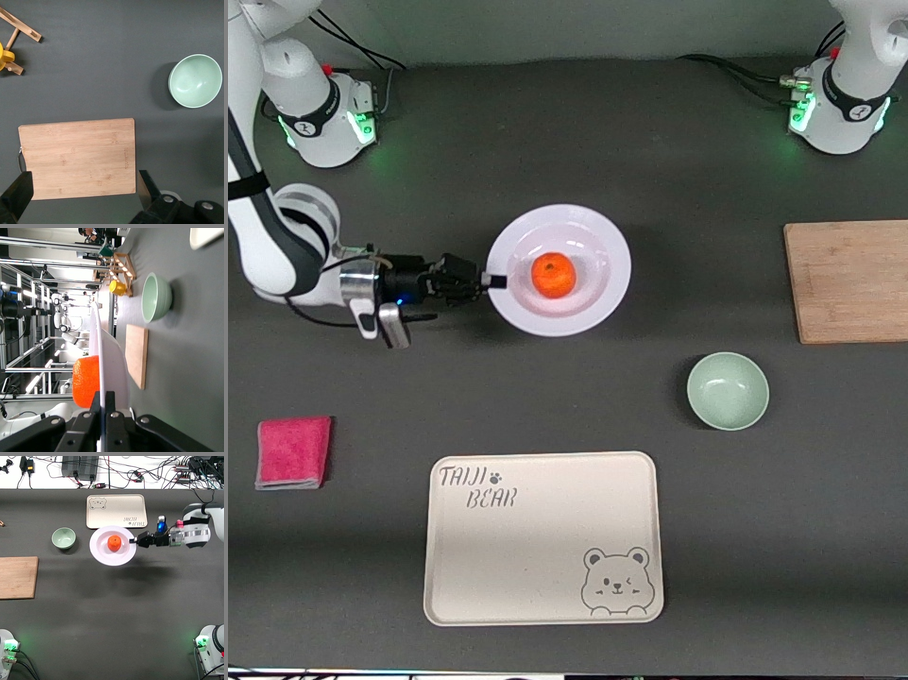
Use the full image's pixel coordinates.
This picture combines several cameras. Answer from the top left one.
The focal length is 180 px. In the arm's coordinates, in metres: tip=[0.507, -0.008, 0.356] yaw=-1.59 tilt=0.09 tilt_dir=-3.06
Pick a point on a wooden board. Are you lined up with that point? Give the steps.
Wooden board: pixel (77, 158)
Spot straight below the gripper: (92, 114)
Error right in the image ≈ -0.049 m
Error up in the image ≈ -0.131 m
Image right, in the arm's axes = (cos(yaw), sin(yaw)) = (cos(-1.59), sin(-1.59)) = (-0.019, -1.000)
Image up, in the arm's axes = (-sin(yaw), cos(yaw)) = (1.000, -0.019)
Move = error right × image right + error up × image up = -0.049 × (-0.019, -1.000) + (-0.131) × (1.000, -0.019) = (-0.130, 0.051) m
Target = tip + move = (0.507, -0.008) + (-0.130, 0.051) = (0.377, 0.043) m
Distance to move = √((-0.130)² + 0.051²) = 0.140 m
Lined up (within 0.02 m)? 0.140 ≥ 0.02, so no
